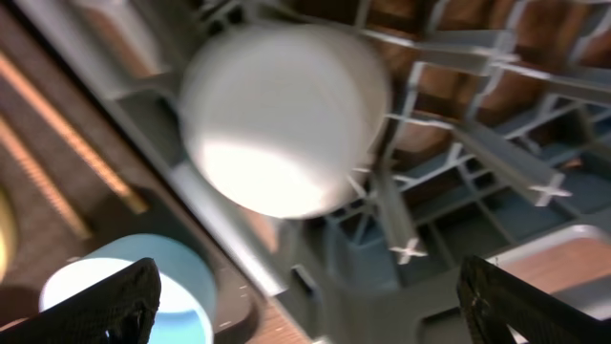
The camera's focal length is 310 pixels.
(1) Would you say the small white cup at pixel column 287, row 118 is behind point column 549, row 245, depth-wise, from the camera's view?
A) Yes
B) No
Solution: B)
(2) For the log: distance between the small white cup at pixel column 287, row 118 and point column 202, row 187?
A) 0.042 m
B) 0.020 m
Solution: A)
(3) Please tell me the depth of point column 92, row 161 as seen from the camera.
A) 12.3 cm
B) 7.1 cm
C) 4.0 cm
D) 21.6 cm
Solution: D)
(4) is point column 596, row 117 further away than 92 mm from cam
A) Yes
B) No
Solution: A)
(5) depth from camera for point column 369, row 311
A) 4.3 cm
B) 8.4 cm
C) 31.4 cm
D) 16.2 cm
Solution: D)
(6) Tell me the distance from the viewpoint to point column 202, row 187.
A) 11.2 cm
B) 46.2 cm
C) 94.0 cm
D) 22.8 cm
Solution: A)
